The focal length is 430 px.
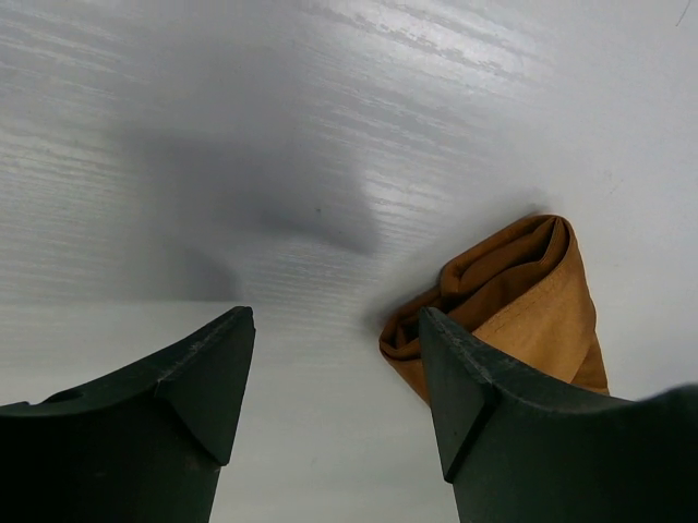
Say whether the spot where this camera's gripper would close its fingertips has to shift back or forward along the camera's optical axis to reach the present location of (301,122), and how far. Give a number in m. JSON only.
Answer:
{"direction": "back", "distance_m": 0.025}

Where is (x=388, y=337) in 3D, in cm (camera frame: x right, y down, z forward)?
(1.5, 2.9, 18.0)

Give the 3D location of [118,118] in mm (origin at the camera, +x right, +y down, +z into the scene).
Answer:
(-61, -39, 111)

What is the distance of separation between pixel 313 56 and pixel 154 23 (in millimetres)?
39

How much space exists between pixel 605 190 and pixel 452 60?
0.307 ft

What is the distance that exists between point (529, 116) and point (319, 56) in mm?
75

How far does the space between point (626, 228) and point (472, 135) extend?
3.95 inches

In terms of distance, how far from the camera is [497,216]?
0.17 metres

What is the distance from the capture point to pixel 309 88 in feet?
0.39

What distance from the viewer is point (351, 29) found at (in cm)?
11.4

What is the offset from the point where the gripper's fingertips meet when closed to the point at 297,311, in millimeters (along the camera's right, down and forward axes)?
(-15, 1, 16)

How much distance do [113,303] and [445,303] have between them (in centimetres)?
12.3

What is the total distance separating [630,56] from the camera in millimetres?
141

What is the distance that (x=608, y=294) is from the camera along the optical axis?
21.7cm

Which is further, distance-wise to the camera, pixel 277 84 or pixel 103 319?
pixel 103 319

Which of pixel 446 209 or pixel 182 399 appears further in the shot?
pixel 446 209

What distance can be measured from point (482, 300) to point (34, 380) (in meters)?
0.17

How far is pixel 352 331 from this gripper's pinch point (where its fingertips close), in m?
0.03

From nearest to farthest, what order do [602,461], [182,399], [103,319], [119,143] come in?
[602,461]
[182,399]
[119,143]
[103,319]

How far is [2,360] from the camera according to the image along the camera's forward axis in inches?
5.58

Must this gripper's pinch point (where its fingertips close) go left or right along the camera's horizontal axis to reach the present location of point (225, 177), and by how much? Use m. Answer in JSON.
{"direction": "left", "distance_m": 0.032}

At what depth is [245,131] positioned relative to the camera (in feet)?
0.40

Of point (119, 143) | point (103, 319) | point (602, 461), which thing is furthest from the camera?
point (103, 319)

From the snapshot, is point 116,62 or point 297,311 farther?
point 297,311

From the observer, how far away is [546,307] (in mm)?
167

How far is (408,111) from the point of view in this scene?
5.17 inches

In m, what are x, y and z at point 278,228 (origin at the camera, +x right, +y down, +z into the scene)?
(-0.024, -0.013, 0.142)
